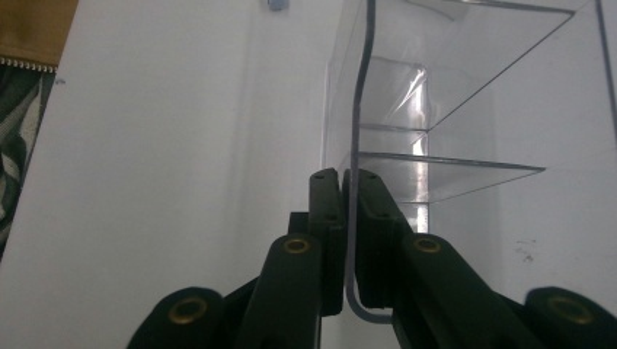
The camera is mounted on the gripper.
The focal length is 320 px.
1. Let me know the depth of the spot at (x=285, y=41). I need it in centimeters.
Around 18.8 cm.
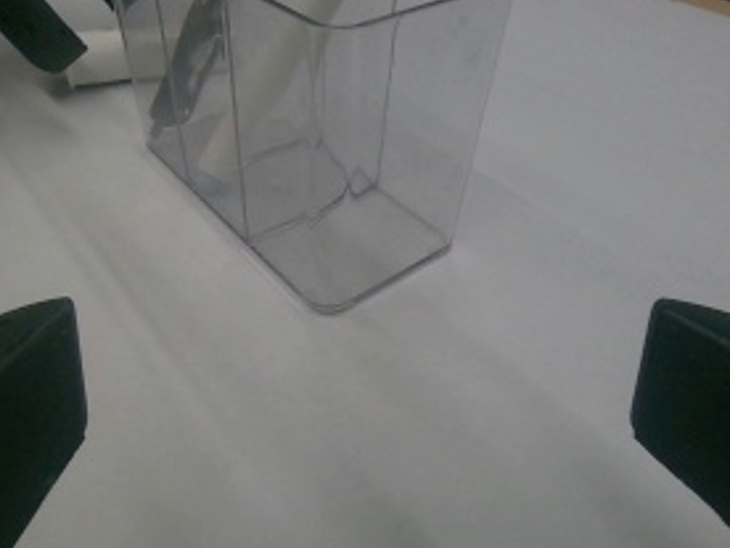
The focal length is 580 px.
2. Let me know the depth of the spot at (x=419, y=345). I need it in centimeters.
Around 17.3 cm.
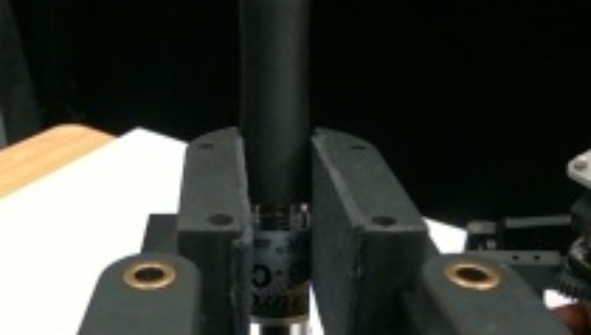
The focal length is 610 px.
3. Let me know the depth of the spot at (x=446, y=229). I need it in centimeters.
Around 53.2 cm.
